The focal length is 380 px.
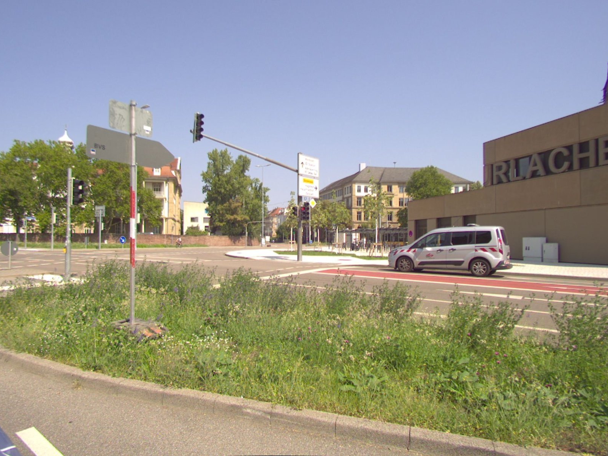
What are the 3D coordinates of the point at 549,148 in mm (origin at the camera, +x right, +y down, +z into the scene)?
(13293, -4234, 21627)

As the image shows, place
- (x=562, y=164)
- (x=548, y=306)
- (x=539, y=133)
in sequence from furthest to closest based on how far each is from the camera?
(x=539, y=133) > (x=562, y=164) > (x=548, y=306)

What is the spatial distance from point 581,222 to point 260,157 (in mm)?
16337

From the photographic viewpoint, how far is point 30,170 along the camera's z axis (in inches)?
2522

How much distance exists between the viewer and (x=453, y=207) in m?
29.0

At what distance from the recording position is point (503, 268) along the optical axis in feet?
44.2

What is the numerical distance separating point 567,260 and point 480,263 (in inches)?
403

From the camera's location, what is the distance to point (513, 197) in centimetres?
2388

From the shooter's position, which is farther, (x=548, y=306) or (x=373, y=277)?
(x=373, y=277)

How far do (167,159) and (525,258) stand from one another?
74.7 feet

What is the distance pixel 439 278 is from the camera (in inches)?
505

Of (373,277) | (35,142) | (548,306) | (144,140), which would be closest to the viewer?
(144,140)

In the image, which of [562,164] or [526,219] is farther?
[526,219]

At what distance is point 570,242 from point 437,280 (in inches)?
498

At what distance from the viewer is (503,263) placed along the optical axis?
13504 millimetres

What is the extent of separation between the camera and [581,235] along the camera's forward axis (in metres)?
20.0

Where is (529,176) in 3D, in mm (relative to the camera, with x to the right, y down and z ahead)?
(12976, -2918, 22852)

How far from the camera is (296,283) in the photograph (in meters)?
11.5

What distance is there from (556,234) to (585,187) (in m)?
2.74

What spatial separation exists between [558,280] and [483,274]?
6.96ft

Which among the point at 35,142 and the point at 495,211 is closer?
the point at 495,211

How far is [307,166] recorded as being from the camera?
73.7 feet

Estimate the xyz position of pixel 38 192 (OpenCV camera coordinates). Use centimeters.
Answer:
(-4843, -625, 6596)
